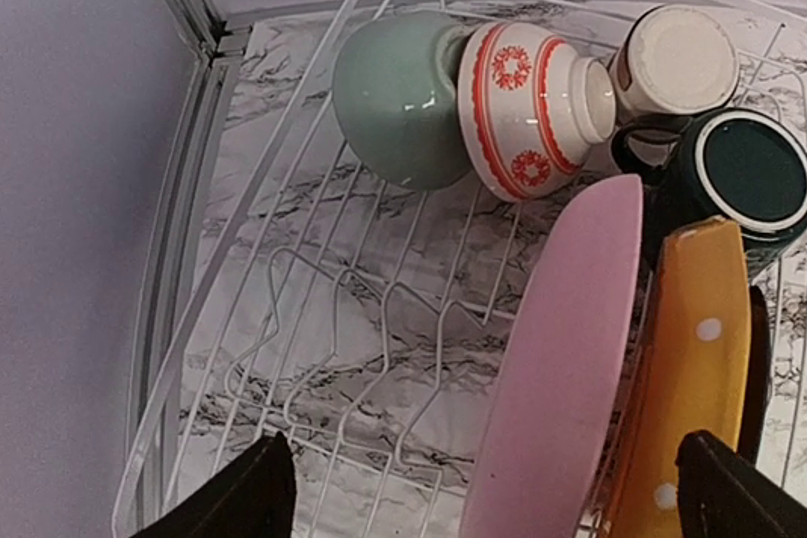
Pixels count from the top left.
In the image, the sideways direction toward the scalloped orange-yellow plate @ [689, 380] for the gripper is right.
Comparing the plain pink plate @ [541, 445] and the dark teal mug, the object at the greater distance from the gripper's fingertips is the dark teal mug.
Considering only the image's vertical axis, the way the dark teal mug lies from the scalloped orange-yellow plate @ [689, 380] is up.
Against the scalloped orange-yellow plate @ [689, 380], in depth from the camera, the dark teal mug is farther.
